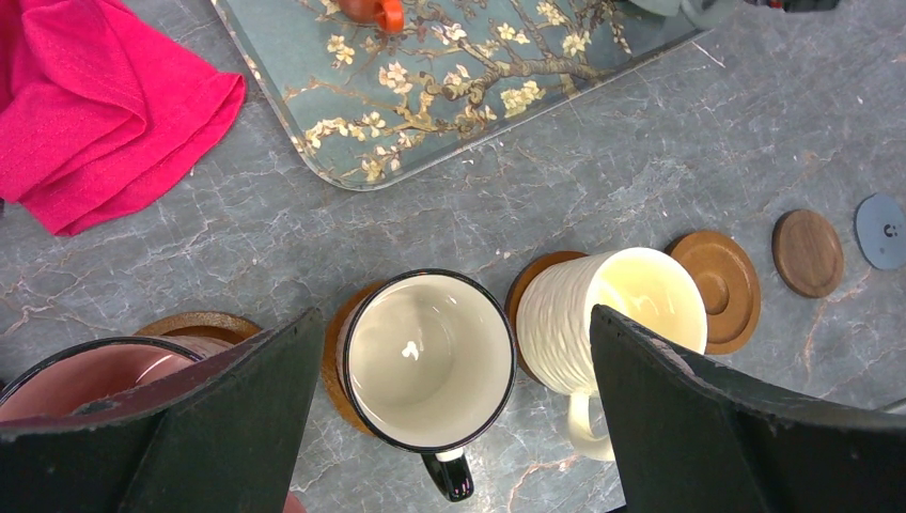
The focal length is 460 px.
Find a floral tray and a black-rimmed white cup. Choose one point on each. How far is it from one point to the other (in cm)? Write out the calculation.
Floral tray: pixel (385, 100), depth ≈ 34.6 cm
Black-rimmed white cup: pixel (425, 350), depth ≈ 32.1 cm
Difference across the image ≈ 18.4 cm
Depth difference = 34.6 − 32.1 = 2.5 cm
Distance = √(difference across the image² + depth difference²) = √(18.4² + 2.5²) = 18.6 cm
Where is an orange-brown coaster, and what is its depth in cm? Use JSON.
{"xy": [530, 271], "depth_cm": 35.6}
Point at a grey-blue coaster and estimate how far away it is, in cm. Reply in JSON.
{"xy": [878, 214], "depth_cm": 50.3}
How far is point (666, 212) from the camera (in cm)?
41.6
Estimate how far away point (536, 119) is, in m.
0.390
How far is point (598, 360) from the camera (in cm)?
13.9
